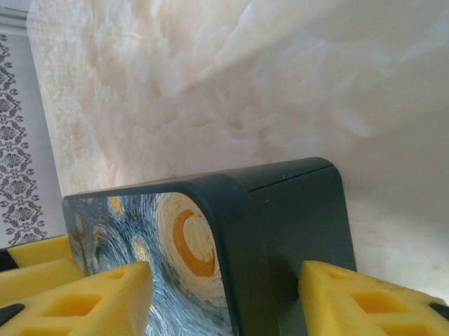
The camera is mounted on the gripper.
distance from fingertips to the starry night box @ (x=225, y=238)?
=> 0.026 m.
